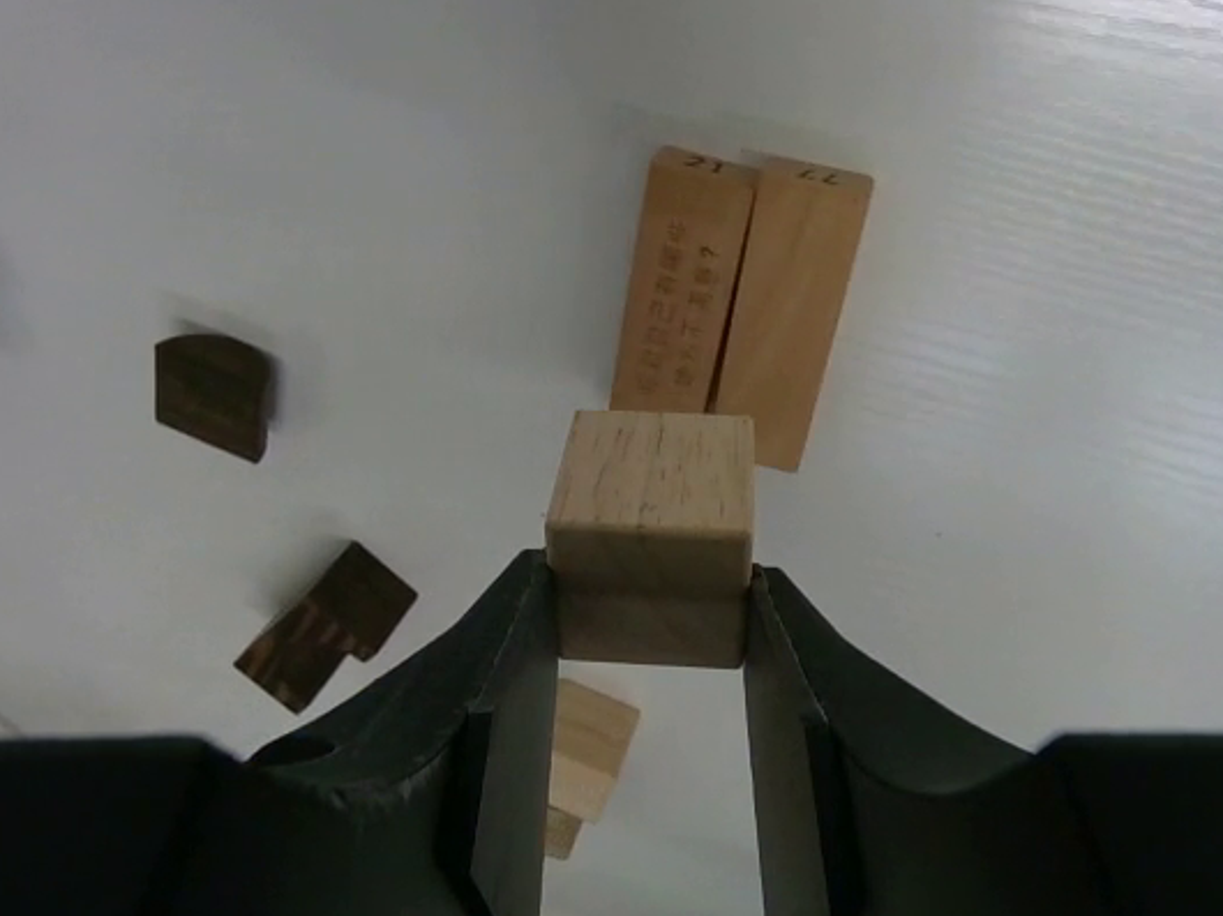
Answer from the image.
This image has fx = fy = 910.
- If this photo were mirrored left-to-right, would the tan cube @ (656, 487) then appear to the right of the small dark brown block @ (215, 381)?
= no
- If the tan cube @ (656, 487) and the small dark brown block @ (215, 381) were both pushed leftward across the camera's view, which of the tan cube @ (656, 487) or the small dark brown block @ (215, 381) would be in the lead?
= the small dark brown block
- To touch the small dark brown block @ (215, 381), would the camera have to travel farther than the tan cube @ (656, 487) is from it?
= yes
